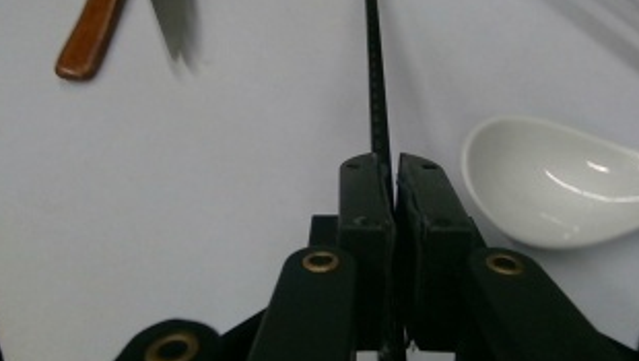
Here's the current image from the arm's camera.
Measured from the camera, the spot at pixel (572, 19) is 16.9cm away.
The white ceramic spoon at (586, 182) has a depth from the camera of 14.3cm.
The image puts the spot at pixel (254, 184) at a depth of 16.0cm.
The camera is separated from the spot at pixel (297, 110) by 17.0cm.
